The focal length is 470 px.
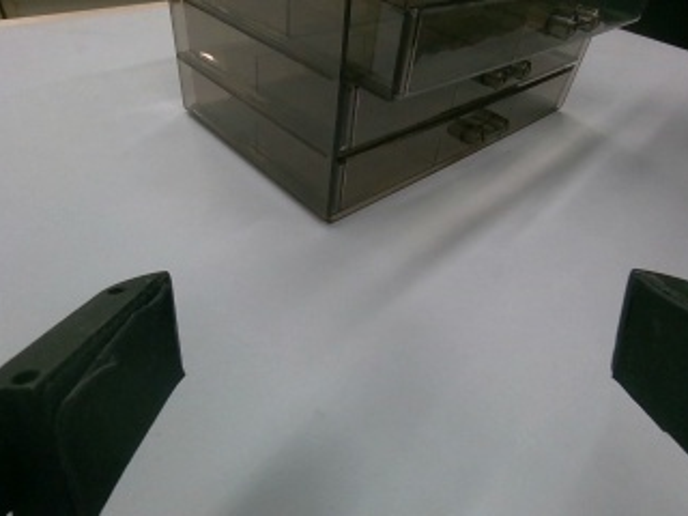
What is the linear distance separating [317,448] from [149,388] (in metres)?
0.080

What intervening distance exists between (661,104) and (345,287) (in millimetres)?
349

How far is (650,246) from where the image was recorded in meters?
0.240

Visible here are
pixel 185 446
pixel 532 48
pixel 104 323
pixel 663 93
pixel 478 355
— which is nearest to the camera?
pixel 104 323

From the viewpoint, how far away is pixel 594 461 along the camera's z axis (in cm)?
15.3

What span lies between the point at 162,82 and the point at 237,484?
263 millimetres

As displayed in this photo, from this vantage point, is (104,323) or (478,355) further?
(478,355)

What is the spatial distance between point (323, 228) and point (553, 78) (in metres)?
0.203

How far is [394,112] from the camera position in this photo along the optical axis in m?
0.210

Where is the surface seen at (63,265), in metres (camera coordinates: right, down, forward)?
(-0.112, 0.003, 0.186)

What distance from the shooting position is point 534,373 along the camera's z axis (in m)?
0.175

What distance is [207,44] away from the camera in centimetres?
23.9

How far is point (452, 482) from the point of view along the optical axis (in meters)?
0.143

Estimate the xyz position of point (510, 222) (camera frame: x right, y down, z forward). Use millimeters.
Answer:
(86, -18, 241)

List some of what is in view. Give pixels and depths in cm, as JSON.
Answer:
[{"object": "box", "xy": [323, 119], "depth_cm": 19.4}, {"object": "top drawer", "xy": [495, 44], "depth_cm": 21.5}]

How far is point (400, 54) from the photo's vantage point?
0.562 ft

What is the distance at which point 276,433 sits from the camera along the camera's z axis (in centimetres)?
14.7

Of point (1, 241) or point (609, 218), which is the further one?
point (609, 218)
